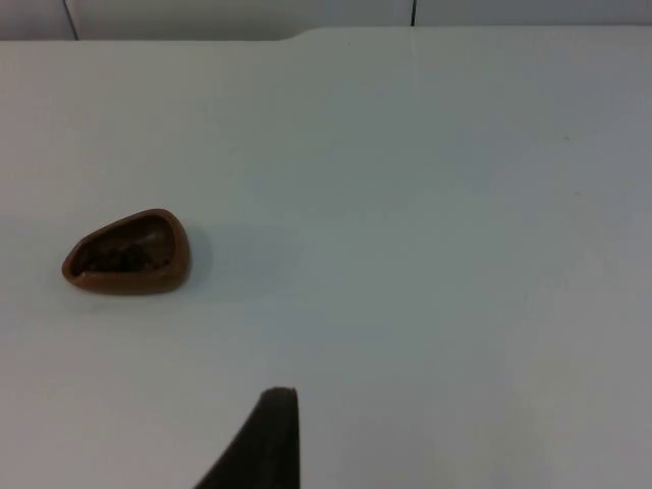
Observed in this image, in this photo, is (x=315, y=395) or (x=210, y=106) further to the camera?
(x=210, y=106)

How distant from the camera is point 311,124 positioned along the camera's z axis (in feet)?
2.018

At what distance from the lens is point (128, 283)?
1.541ft

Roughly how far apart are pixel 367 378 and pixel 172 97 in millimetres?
381

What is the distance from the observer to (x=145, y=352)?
44.9 centimetres

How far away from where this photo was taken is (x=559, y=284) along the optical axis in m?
0.482

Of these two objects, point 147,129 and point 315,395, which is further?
point 147,129

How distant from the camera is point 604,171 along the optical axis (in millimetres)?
563

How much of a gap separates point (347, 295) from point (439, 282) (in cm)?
7.3

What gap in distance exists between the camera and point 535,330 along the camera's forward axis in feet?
1.495

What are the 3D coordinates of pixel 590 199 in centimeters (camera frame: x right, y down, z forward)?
(23.0, -5.5, 54.2)

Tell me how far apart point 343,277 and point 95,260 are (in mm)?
196

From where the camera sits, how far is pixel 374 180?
561 mm

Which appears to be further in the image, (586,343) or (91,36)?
(91,36)

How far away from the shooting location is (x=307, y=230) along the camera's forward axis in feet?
1.717

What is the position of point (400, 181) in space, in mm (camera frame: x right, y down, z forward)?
(69, -73, 560)

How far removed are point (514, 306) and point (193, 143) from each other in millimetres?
334

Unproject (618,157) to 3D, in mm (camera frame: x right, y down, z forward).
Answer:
(270, -97, 576)

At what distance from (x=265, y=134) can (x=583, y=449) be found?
0.390 metres

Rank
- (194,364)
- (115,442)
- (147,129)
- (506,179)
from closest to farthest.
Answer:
(115,442) < (194,364) < (506,179) < (147,129)

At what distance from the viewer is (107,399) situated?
1.396 ft

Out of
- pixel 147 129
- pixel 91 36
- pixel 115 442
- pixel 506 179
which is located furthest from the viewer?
pixel 91 36

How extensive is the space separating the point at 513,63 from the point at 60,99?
0.479m
